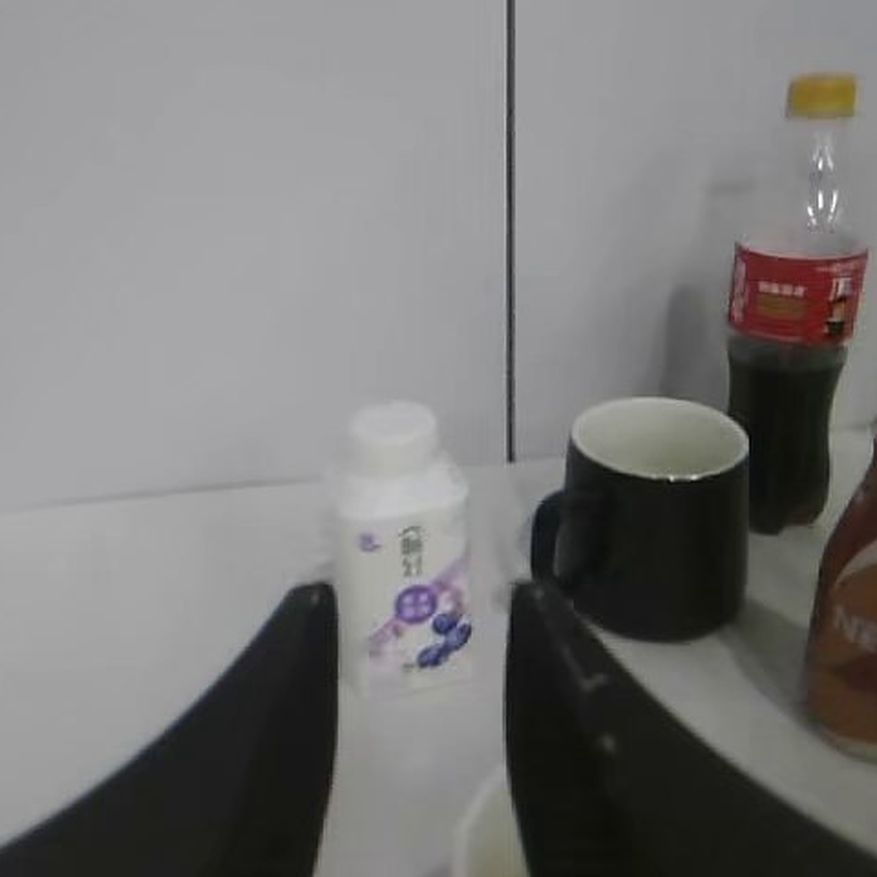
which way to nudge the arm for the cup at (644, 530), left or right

right

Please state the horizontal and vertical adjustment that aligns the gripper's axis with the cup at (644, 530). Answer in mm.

105 millimetres right, 119 millimetres down

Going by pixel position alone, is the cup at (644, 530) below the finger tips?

no

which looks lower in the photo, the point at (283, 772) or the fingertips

the point at (283, 772)

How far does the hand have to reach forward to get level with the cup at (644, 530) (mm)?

approx. 256 millimetres

